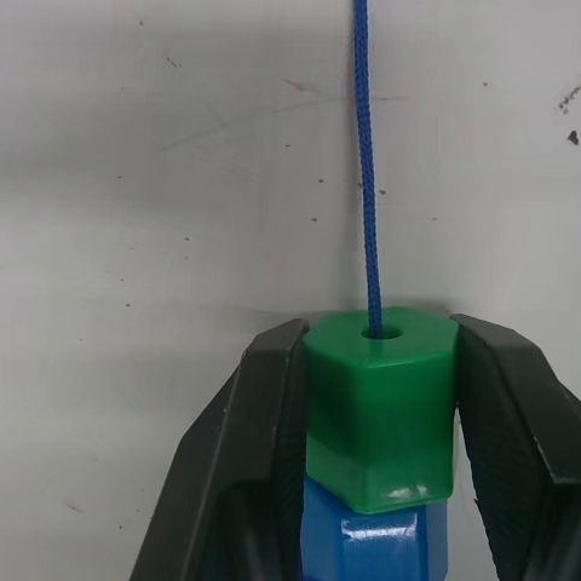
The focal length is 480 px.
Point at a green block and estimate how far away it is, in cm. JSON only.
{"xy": [379, 392], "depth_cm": 8.0}
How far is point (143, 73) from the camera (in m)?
0.093
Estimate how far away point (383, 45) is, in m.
0.091
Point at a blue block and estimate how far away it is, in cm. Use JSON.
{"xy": [401, 545], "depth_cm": 9.2}
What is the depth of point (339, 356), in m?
0.082
